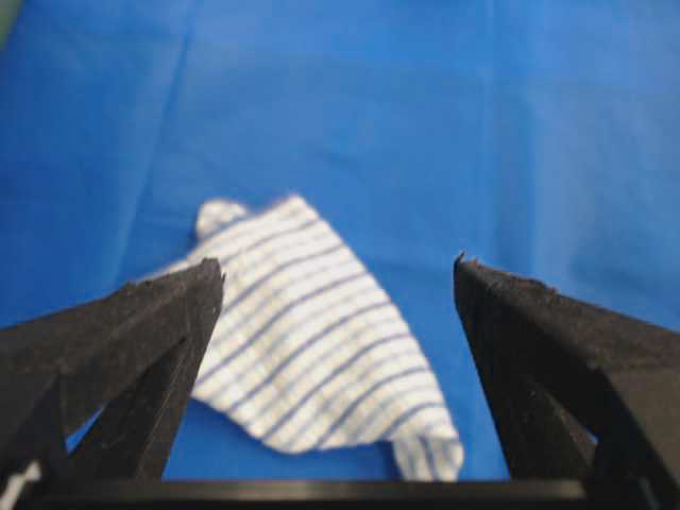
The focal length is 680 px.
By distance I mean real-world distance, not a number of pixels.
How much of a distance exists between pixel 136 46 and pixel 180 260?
0.725ft

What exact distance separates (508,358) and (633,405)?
4.9cm

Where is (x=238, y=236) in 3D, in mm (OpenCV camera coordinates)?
(-66, -10, 498)

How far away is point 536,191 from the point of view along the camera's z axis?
0.537 m

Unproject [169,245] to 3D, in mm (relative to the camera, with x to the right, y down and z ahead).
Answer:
(-119, -3, 509)

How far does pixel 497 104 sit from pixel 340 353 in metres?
0.267

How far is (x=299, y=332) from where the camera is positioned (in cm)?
45.8

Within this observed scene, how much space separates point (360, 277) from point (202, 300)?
1.119 ft

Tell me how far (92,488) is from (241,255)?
395mm

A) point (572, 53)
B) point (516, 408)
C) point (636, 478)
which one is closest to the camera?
point (636, 478)

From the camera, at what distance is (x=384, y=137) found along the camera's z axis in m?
0.559

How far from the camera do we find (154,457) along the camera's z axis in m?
0.127

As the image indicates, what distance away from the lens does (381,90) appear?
0.581 meters

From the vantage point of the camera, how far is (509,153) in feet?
1.816

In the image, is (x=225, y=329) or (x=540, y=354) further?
(x=225, y=329)

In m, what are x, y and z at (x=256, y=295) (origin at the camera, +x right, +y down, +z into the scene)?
(-0.050, 0.032, 0.473)

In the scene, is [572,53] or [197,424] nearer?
[197,424]

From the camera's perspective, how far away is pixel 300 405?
1.433 ft

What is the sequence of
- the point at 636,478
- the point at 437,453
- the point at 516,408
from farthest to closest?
the point at 437,453 > the point at 516,408 > the point at 636,478

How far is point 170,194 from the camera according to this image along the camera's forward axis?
0.530 metres

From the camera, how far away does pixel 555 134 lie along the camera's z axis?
0.564 metres

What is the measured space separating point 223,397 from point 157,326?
1.083ft

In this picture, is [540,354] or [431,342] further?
[431,342]
